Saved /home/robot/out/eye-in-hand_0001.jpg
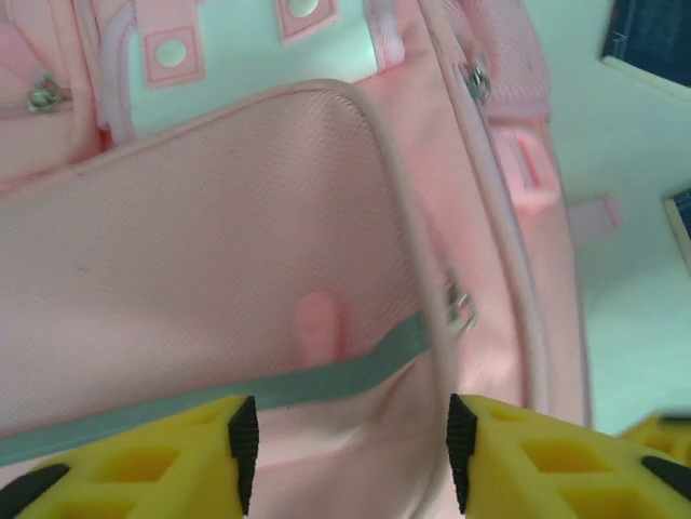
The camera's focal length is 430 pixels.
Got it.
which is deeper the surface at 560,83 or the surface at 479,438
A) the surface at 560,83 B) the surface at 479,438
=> A
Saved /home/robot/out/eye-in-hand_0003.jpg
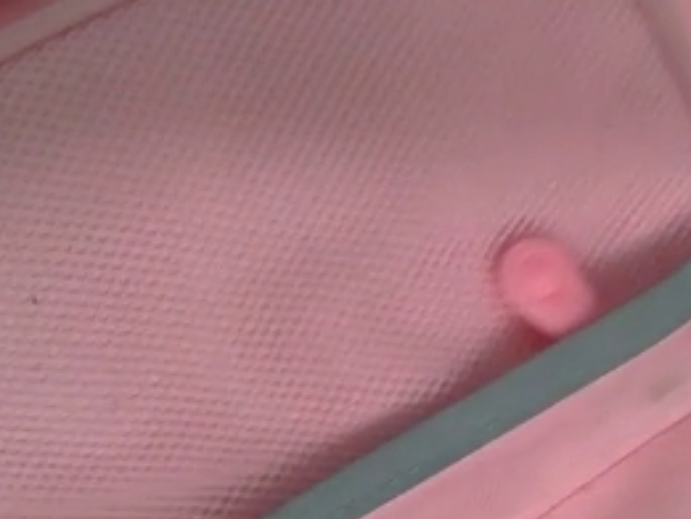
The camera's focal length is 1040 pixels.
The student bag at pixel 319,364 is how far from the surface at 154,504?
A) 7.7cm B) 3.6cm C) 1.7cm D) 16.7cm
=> B
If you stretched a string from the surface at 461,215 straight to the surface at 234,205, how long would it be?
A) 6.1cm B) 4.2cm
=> B
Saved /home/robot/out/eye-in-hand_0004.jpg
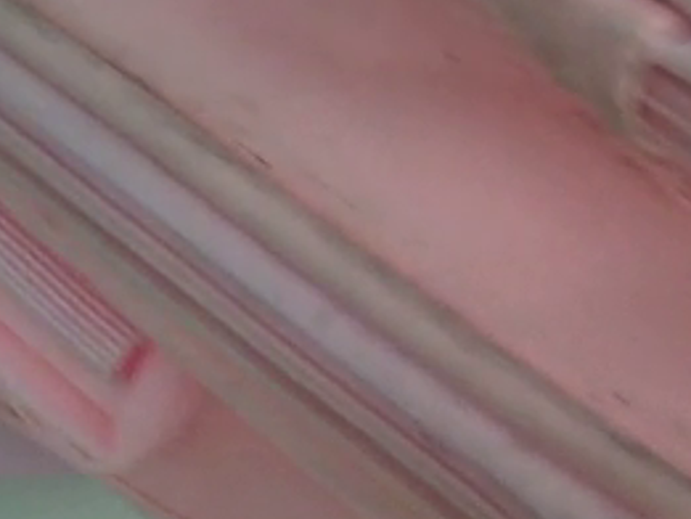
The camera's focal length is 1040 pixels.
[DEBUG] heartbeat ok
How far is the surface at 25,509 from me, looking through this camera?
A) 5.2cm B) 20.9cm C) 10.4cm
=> B
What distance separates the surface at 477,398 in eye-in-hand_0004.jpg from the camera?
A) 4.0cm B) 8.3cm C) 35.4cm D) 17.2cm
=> B
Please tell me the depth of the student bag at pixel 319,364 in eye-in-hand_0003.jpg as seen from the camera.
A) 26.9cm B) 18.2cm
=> B
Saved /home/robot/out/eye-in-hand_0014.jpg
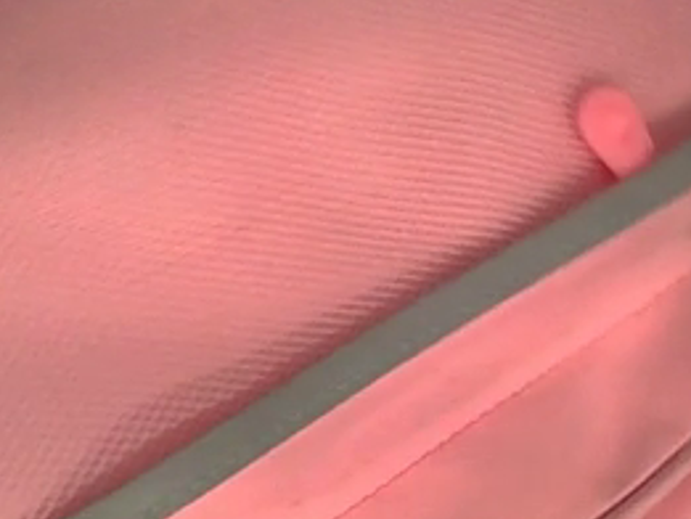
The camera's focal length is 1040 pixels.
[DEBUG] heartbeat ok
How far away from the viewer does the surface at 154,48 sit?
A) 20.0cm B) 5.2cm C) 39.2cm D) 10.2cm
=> A
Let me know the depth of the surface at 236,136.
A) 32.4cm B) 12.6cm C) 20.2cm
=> C
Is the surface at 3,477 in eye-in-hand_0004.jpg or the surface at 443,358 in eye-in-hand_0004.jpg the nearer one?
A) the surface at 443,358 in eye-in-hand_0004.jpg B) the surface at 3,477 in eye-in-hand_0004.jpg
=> A
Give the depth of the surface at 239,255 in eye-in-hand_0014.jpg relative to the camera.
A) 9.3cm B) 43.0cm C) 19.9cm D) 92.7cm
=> C
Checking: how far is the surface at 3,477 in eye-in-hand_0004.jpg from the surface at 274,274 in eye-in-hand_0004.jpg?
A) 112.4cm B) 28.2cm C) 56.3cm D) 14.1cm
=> D
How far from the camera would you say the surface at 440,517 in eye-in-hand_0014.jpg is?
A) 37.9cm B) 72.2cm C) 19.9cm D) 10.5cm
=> C
